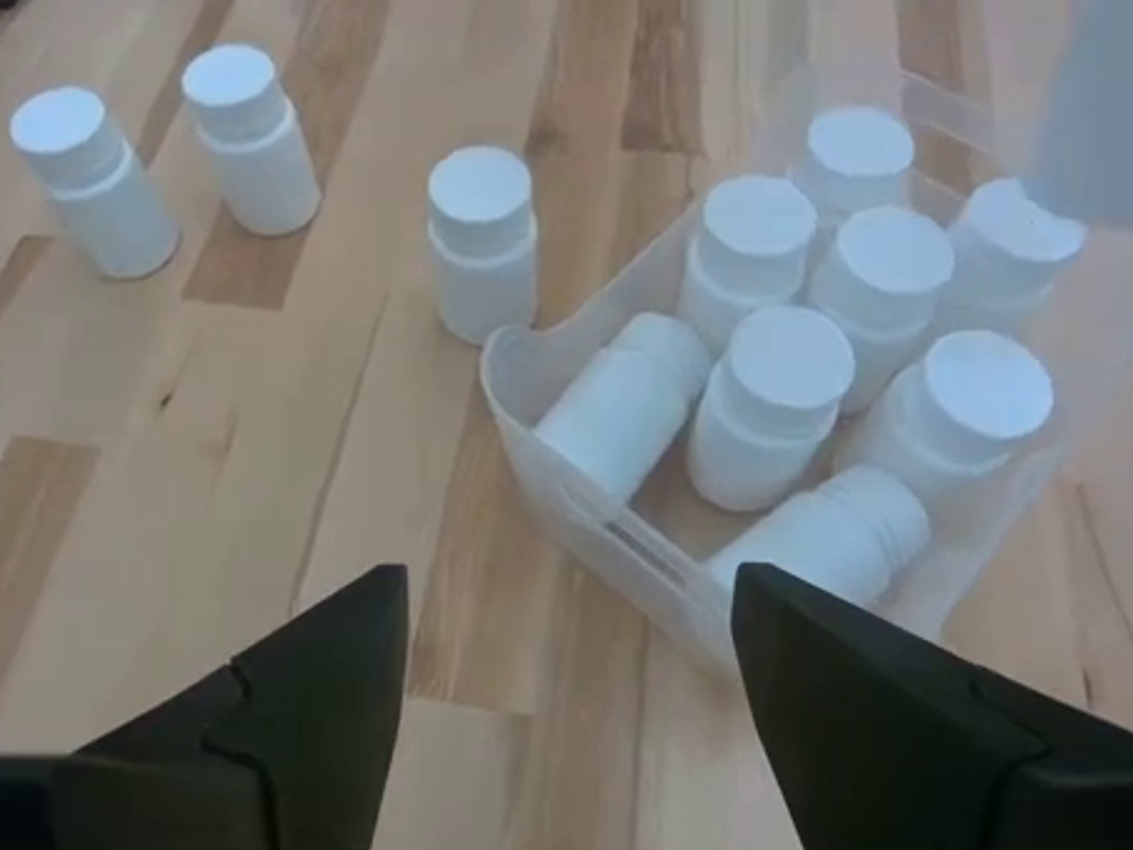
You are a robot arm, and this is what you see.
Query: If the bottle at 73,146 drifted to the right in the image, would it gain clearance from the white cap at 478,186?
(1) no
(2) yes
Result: (1) no
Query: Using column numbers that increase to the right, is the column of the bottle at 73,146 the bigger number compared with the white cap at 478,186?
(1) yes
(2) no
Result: (2) no
